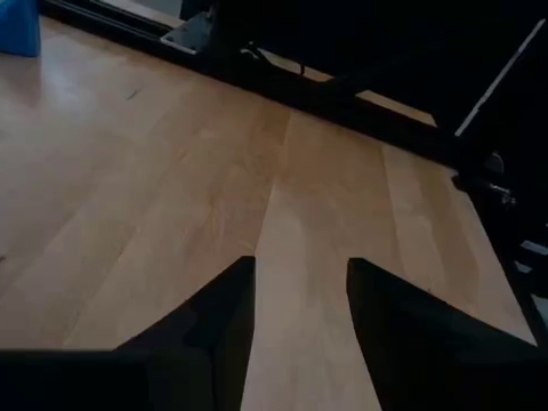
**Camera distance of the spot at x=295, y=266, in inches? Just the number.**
11.3

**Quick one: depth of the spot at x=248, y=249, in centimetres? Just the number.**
28.4

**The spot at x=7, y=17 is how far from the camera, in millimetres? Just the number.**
360

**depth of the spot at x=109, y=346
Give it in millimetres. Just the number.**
196

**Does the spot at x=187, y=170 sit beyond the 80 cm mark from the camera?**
no

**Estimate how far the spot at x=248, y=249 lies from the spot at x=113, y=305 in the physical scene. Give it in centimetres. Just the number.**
10.5

